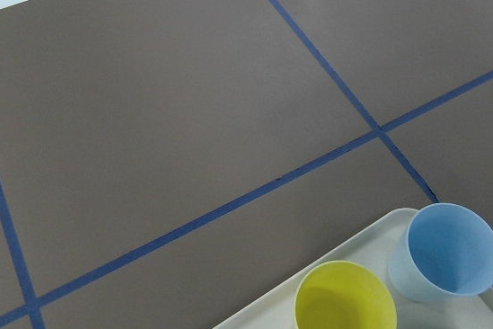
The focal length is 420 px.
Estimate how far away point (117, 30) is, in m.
0.549
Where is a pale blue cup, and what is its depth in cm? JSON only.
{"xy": [447, 254], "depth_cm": 40.4}
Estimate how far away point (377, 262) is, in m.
0.416
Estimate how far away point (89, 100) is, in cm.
49.4
